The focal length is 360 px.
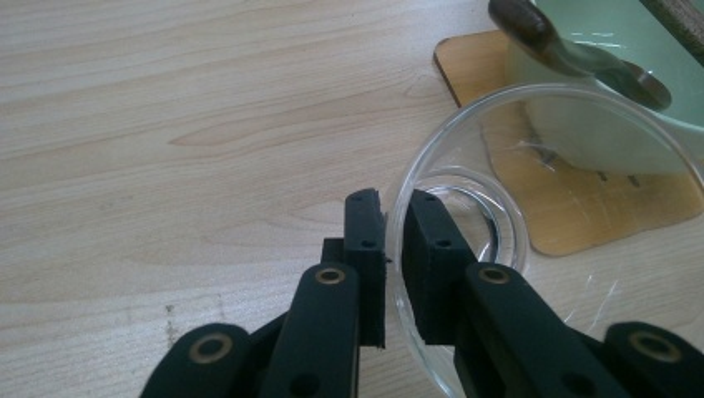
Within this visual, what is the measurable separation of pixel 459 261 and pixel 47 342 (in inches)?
6.42

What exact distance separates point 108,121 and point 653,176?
28.2cm

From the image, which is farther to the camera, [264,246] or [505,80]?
[505,80]

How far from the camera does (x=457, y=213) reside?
17.0 centimetres

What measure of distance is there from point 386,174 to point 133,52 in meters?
0.160

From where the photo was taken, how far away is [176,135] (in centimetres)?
18.3

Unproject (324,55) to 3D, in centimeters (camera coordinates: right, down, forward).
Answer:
(-1.7, -8.4, 21.0)

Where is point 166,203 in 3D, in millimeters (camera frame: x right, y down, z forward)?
(-87, 2, 168)

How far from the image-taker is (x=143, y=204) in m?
0.167

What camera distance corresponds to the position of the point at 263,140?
18.4cm

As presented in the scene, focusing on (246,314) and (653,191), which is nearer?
(246,314)

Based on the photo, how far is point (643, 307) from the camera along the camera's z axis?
0.160 m

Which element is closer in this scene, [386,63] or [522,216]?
[522,216]

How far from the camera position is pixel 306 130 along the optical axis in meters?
0.188

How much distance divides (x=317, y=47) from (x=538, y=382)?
20.5 cm

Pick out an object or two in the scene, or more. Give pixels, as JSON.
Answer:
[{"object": "clear drinking glass", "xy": [488, 224]}]

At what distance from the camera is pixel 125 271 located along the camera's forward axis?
0.506 feet

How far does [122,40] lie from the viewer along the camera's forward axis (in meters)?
0.206
